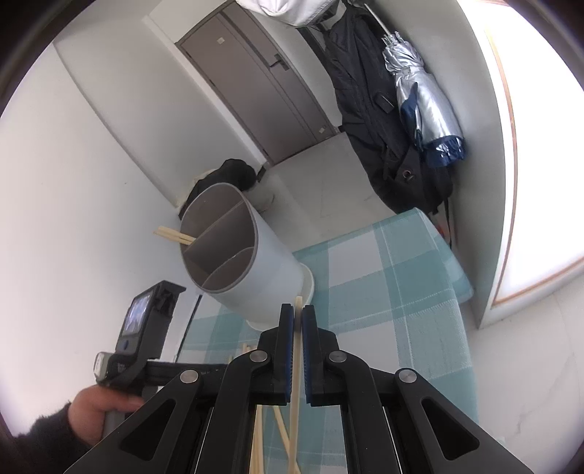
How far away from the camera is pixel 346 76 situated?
0.262m

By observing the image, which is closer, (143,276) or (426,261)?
(426,261)

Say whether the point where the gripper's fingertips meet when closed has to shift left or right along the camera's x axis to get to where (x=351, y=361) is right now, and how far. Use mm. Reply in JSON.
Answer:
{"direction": "right", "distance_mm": 18}

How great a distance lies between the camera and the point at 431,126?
0.760 ft

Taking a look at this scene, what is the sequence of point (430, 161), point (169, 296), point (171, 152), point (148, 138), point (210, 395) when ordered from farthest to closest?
point (171, 152) > point (148, 138) > point (430, 161) > point (169, 296) > point (210, 395)

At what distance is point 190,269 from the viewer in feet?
0.825

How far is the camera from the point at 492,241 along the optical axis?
0.271 meters

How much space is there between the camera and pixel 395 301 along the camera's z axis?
8.59 inches

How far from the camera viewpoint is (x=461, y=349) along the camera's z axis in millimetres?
144

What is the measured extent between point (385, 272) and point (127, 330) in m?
0.293

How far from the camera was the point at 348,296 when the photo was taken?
26.0 cm

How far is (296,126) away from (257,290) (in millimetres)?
2366

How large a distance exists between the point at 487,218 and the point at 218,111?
2523 mm

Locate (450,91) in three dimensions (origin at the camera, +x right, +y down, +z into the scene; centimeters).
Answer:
(21.0, -22.3, 19.4)

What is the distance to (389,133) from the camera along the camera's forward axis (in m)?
0.317

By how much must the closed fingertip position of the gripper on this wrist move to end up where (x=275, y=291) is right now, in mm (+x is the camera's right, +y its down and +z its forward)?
(-26, 6, 116)

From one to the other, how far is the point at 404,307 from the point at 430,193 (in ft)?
0.926

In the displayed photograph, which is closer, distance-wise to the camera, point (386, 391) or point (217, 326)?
point (386, 391)

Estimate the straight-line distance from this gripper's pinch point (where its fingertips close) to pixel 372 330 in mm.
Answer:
120

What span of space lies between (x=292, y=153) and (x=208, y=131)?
3.273 ft

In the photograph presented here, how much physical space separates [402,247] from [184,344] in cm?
40.7

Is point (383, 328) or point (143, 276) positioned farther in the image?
point (143, 276)

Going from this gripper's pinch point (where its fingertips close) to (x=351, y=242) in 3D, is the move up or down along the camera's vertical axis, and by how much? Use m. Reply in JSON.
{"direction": "up", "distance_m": 0.052}

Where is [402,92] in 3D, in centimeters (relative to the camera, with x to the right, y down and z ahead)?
(14.5, -22.4, 22.9)

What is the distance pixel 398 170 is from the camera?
34.7cm

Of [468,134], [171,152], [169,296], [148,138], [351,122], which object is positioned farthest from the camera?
[171,152]

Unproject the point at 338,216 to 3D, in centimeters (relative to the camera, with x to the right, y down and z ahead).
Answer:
(20.4, -18.9, 113.4)
